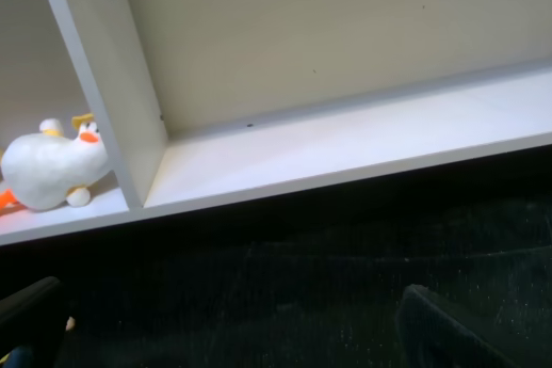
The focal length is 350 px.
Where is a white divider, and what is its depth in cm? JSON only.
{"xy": [91, 6], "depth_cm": 28.8}
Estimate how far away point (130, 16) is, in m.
0.404
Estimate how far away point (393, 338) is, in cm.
25.5
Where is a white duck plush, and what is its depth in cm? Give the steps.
Pixel: (53, 165)
Opposite edges: (26, 135), (40, 210)
Size in pixels = √((40 − 26)² + (210 − 135)²) = 76 px
Actual size ≈ 7.5 cm
Distance from the camera = focal length × actual size / size in pixels = 350 × 7.5 / 76 = 34.5 cm
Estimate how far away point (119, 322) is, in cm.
32.6
